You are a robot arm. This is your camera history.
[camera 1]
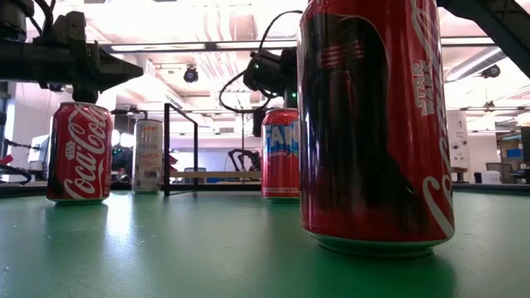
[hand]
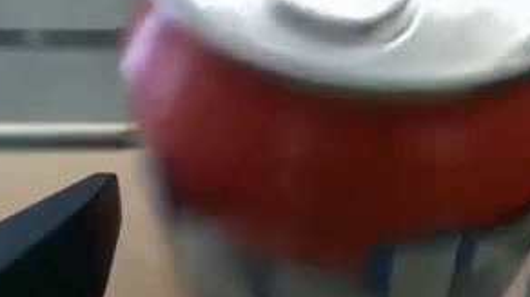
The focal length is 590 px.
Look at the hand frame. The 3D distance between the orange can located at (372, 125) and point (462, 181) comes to 0.01 meters.
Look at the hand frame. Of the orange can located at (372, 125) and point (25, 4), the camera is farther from point (25, 4).
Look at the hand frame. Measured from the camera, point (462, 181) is 0.06 meters away.
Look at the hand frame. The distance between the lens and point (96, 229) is 0.10 meters.
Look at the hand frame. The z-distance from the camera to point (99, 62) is 1.48 meters.
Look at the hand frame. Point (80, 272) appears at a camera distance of 0.09 meters.
